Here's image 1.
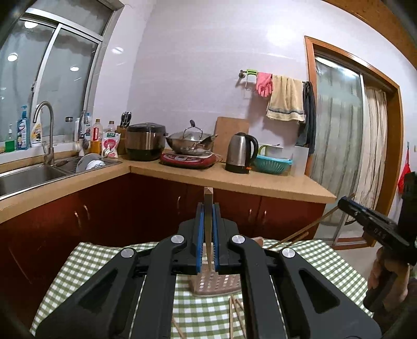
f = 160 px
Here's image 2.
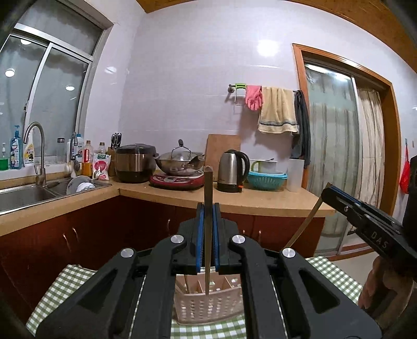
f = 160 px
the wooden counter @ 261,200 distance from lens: 72.7 cm.
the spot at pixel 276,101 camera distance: 102.9 cm.
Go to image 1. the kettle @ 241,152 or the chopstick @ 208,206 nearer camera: The chopstick.
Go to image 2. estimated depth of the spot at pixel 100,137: 119.9 cm.
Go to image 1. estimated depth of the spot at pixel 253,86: 112.9 cm.
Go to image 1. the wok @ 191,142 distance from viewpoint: 91.9 cm.
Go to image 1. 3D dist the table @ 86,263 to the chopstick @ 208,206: 50.5 cm.
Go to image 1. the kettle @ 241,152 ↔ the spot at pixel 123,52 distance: 148.2 cm.
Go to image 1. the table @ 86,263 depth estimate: 32.0 cm.
